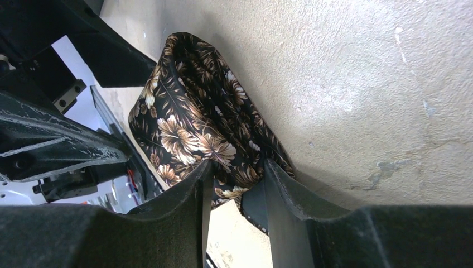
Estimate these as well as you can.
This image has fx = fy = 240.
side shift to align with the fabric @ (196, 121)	0.023 m left
